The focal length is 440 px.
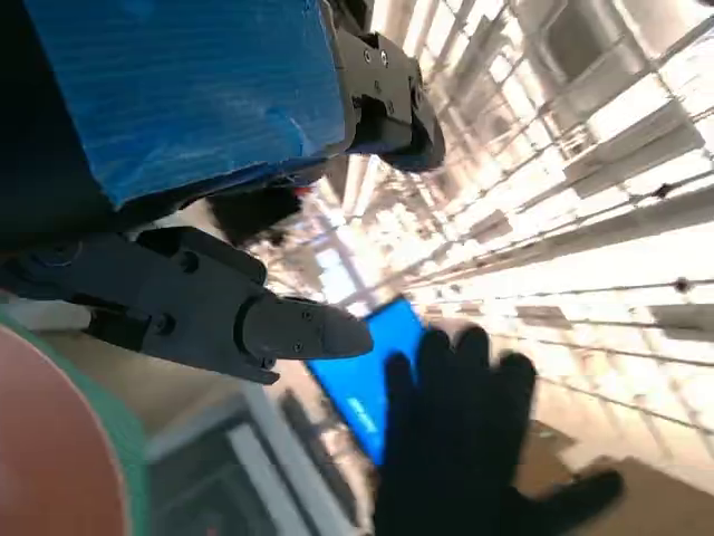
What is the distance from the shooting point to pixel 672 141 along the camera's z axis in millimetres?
2290

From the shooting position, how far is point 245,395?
1013 millimetres

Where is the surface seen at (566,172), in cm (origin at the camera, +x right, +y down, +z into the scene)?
(153.8, -71.6, 318.0)

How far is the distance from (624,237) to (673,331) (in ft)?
2.409

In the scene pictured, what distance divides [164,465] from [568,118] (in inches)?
119.04

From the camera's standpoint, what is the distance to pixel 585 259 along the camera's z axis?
11.325 ft

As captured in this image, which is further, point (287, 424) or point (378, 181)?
point (378, 181)

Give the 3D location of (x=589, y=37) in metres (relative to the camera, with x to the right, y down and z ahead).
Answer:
(1.308, -1.303, 2.421)

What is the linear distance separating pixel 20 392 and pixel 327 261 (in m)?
4.691

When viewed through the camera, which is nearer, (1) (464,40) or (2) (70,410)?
(2) (70,410)

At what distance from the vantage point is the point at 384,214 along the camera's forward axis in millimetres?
5479

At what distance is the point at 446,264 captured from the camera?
566.0 centimetres

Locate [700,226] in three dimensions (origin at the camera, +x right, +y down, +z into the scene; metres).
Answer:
(1.887, -0.243, 2.373)

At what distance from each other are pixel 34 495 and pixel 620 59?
2.899m

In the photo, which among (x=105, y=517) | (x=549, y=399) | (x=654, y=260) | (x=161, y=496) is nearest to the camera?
(x=105, y=517)

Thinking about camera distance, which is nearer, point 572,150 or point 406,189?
point 572,150

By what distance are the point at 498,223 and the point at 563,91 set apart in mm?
1774

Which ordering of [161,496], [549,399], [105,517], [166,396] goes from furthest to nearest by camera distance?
[549,399], [166,396], [161,496], [105,517]

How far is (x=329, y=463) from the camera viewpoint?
1.173 metres

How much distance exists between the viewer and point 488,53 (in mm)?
3260

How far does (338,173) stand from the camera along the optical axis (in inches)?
211.00

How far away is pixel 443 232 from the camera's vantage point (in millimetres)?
5610

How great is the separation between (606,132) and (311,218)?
3101 millimetres
